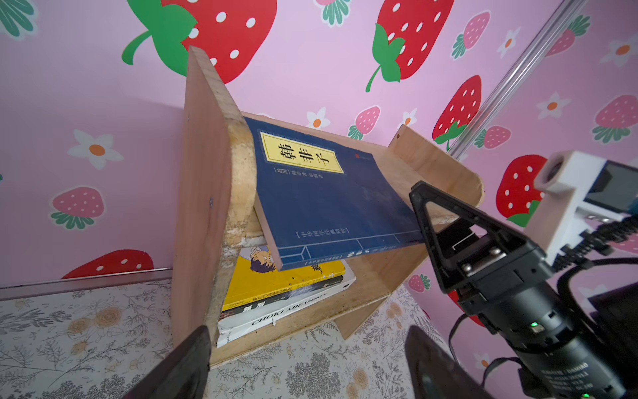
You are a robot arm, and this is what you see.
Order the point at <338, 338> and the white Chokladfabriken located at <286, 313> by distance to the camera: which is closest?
white Chokladfabriken located at <286, 313>
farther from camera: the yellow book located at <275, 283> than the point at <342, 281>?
nope
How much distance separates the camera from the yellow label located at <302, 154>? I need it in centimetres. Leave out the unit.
21.5
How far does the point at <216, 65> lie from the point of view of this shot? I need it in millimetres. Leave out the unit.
352
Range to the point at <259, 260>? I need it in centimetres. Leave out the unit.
32.1
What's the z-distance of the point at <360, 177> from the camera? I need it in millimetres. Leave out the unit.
246
